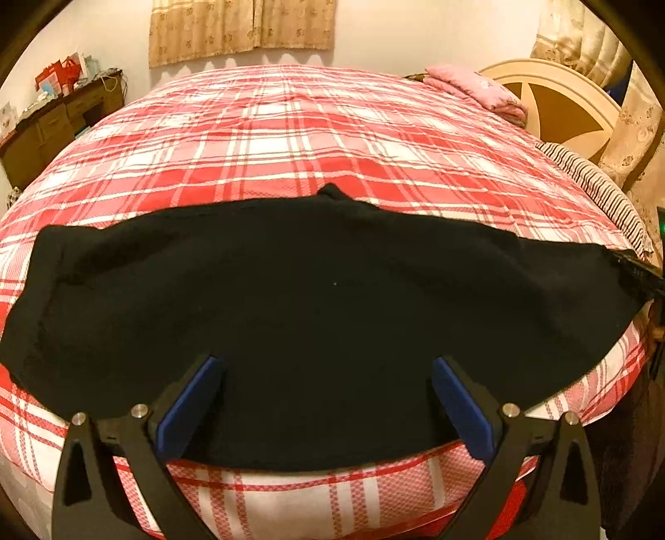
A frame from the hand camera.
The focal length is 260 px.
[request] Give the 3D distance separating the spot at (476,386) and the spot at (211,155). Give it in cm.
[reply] Straight line: 29.4cm.
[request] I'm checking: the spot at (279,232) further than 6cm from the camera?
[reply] Yes.
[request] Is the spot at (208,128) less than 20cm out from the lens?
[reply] No.
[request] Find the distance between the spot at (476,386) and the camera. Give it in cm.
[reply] Approximately 7.9cm.
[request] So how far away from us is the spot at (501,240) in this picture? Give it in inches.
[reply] 6.7in.
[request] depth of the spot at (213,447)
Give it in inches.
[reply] About 3.4in.
